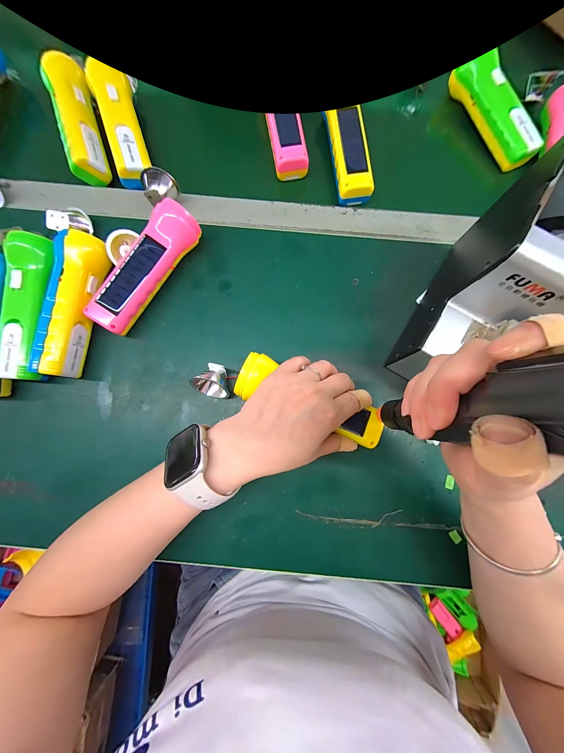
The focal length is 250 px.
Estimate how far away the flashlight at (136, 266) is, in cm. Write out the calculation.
Edges: (186, 210), (104, 328)
Physical size ≈ 16.5 cm
Size in the image = √((186 − 104)² + (328 − 210)²) = 144 px
Depth = focal length × physical size / size in the image = 250 × 16.5 / 144 = 28.6 cm
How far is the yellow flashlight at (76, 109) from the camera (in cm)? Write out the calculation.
Edges: (55, 50), (96, 186)
Physical size ≈ 17.5 cm
Size in the image = √((96 − 55)² + (186 − 50)²) = 142 px
Depth = focal length × physical size / size in the image = 250 × 17.5 / 142 = 30.8 cm
